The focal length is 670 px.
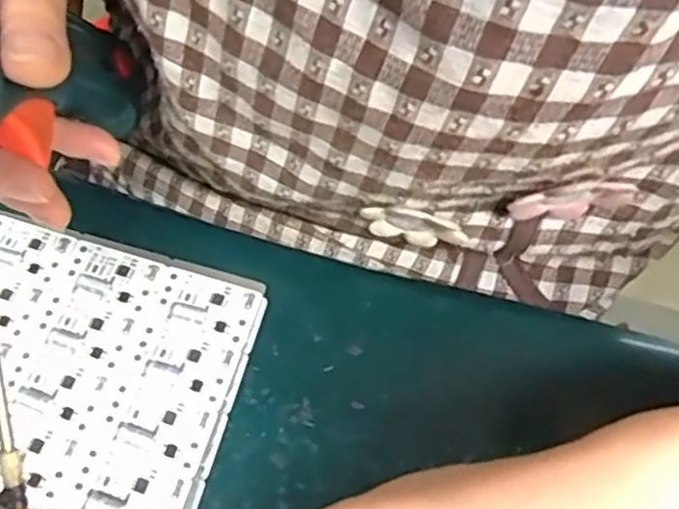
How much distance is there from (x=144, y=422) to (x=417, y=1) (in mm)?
156

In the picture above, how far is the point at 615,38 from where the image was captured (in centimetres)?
17.0

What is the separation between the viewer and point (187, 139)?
0.254 m

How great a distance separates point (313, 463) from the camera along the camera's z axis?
0.781 ft

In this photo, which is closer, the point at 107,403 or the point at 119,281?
the point at 107,403

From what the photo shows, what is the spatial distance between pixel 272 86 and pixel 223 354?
0.098 metres

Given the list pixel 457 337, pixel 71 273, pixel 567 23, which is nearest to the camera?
pixel 567 23

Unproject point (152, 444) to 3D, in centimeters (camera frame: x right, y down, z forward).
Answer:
(-6.4, 6.6, 22.2)

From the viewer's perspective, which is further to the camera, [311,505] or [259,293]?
[259,293]

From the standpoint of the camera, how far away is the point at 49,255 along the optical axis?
0.256 metres

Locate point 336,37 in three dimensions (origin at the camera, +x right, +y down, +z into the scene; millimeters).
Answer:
(-2, -58, 189)

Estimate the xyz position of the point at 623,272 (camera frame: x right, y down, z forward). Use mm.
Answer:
(119, 9, 332)

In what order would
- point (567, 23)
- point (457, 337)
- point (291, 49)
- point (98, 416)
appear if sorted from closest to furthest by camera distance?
point (567, 23) < point (291, 49) < point (98, 416) < point (457, 337)

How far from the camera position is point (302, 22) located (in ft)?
0.619

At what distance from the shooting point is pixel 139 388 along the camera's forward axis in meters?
0.233

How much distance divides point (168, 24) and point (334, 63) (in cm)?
5.5

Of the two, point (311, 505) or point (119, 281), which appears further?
point (119, 281)

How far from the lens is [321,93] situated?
7.91 inches

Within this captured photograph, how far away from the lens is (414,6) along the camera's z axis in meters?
0.175

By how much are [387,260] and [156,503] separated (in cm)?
15.3

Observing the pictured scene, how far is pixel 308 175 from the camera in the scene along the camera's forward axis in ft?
0.781

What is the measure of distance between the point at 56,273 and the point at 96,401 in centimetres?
5.9

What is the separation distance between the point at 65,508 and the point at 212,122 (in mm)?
141
